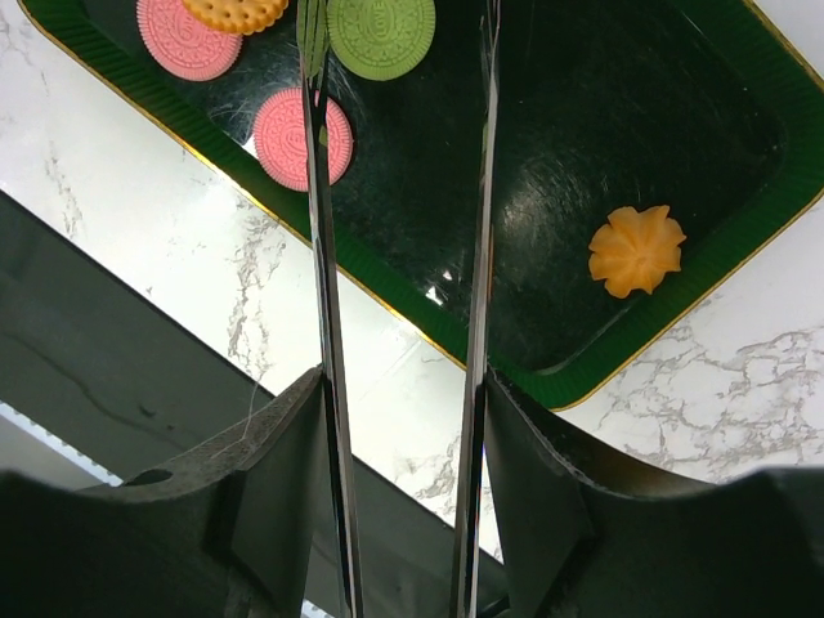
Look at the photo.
If this photo were printed on thin paper, held up to a light and viewed from the back, on which side would the orange flower cookie be: right or left? -> left
If you covered the half of the photo that does show the orange flower cookie, which half would stay visible, left or right? -> left
To centre the dark green tray at (670, 116) in a zoomed-in view, which direction should the image itself be dragged, left or right? -> left
